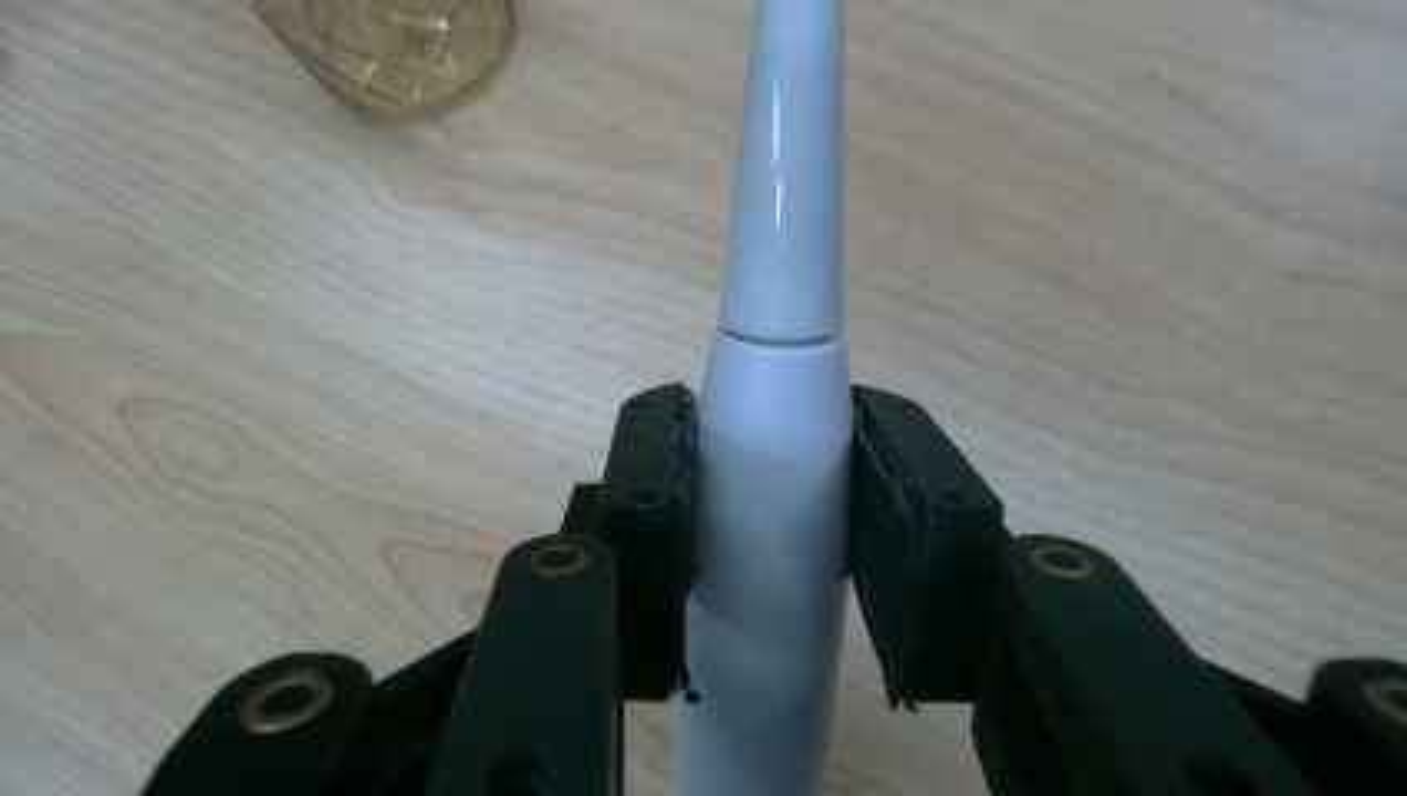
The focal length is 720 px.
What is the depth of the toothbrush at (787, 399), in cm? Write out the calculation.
Real size ≈ 1.9 cm
Opposite edges: (701, 394), (850, 403)
Apparent size = √((850 - 701)² + (403 - 394)²) = 149 px
Depth = focal length × real size / apparent size = 720 × 1.9 / 149 = 9.2 cm
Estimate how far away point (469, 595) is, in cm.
19.0
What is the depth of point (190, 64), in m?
0.250
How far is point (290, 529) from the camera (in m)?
0.199
